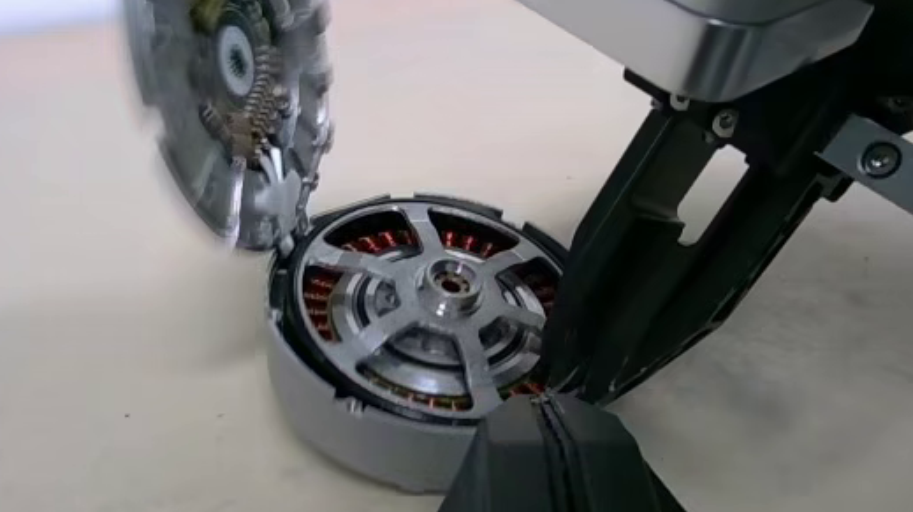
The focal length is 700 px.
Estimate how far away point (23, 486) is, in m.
0.166
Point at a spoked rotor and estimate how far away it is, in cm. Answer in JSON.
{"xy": [430, 301], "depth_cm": 17.1}
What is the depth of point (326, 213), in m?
0.191
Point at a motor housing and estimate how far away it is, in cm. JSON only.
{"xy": [326, 416], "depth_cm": 15.9}
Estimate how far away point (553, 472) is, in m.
0.071
